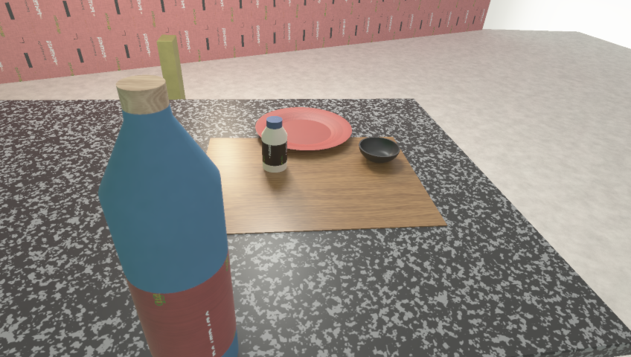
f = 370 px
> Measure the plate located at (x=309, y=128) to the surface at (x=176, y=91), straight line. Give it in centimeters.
177.5 cm
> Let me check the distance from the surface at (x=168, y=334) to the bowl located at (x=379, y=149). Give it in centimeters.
59.0 cm
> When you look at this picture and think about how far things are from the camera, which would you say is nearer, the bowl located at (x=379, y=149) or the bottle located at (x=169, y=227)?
the bottle
